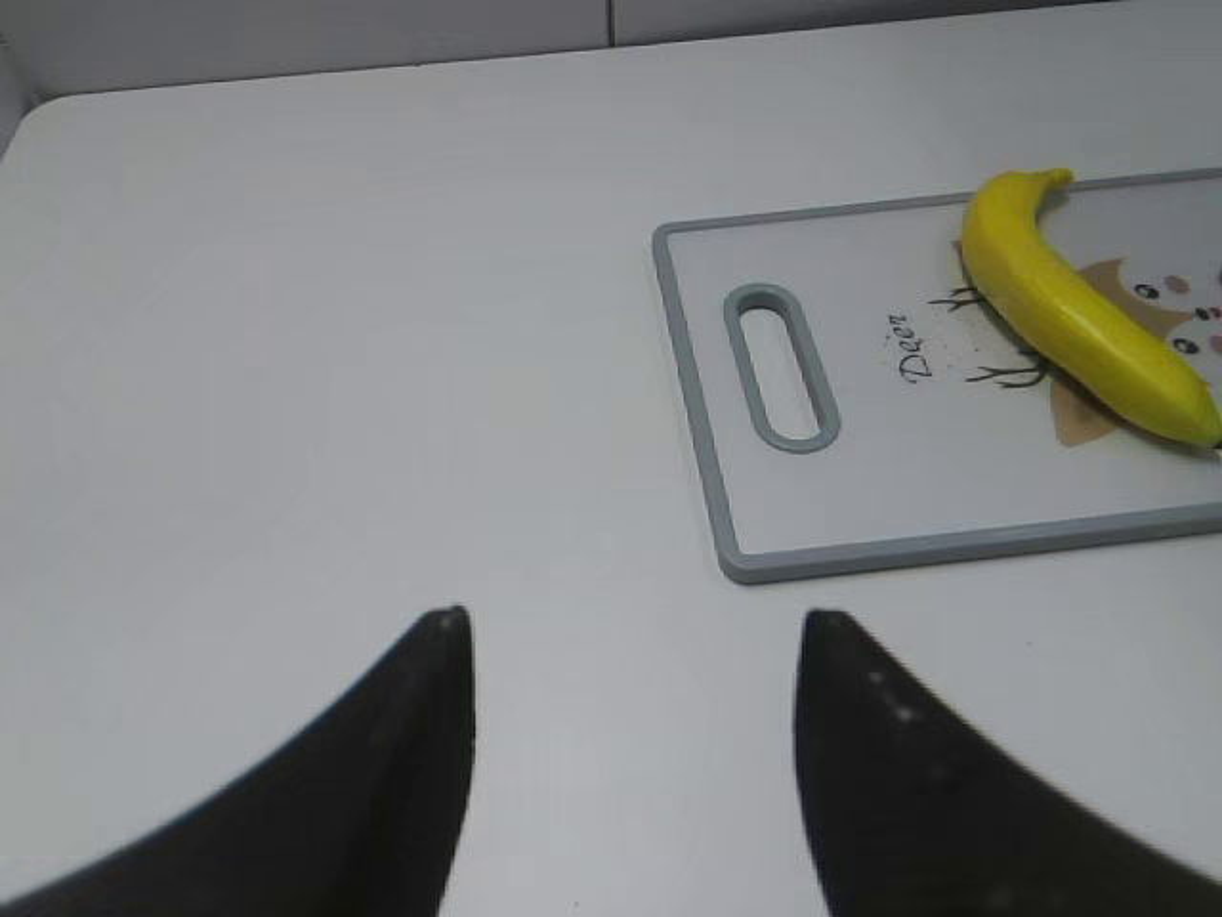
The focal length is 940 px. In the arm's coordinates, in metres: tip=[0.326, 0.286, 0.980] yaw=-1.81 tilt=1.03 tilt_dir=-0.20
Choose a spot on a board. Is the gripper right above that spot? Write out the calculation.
Board: pixel (860, 495)
Where the gripper would land: below the picture
Error right in the picture ≈ 0.086 m
Error up in the picture ≈ 0.174 m
Picture right, in the arm's axes = (cos(yaw), sin(yaw)) = (cos(-1.81), sin(-1.81)) = (-0.237, -0.972)
Picture up, in the arm's axes = (-sin(yaw), cos(yaw)) = (0.972, -0.237)
Move = error right · picture right + error up · picture up = 0.086 · (-0.237, -0.972) + 0.174 · (0.972, -0.237) = (0.149, -0.125) m
Target = tip + move = (0.326, 0.286) + (0.149, -0.125) = (0.475, 0.161) m
Distance to move = √(0.149² + (-0.125)²) = 0.194 m
Lined up (within 0.02 m)? 0.194 ≥ 0.02, so no
